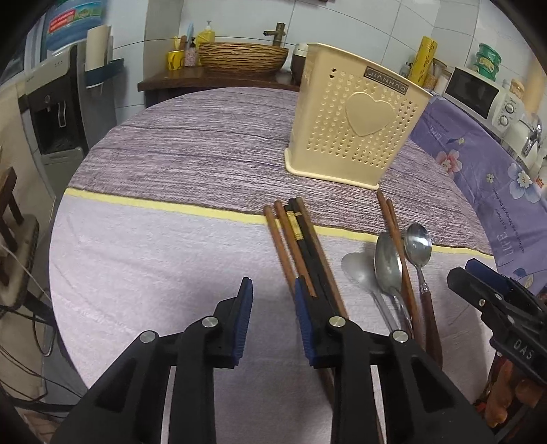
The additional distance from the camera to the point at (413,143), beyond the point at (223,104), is 0.09 m.
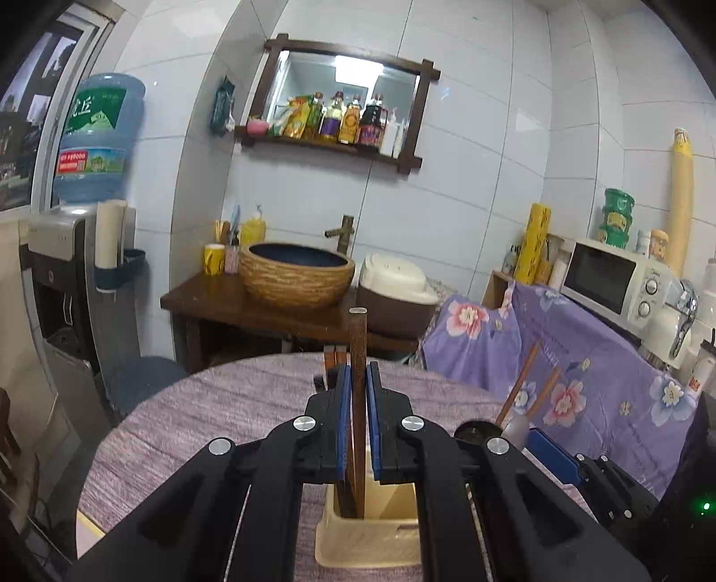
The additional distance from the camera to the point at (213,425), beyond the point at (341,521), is 0.20 m.
